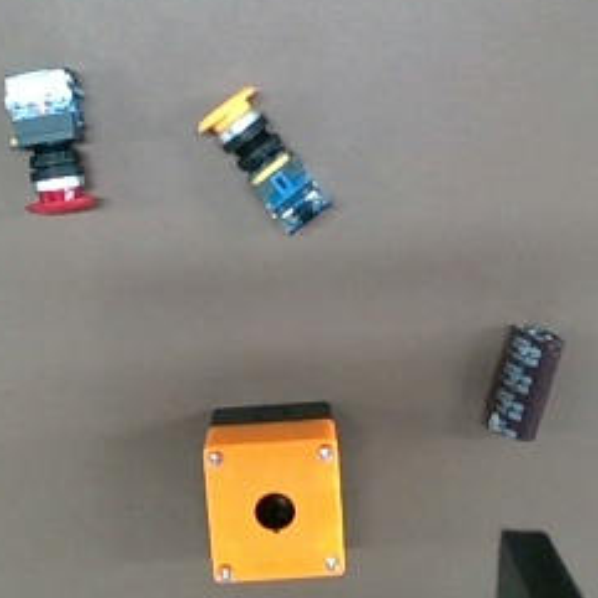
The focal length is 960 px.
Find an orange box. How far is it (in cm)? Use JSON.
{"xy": [274, 485], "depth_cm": 51.5}
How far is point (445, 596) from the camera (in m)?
0.591
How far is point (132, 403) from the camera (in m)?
0.573
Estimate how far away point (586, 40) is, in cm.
54.7
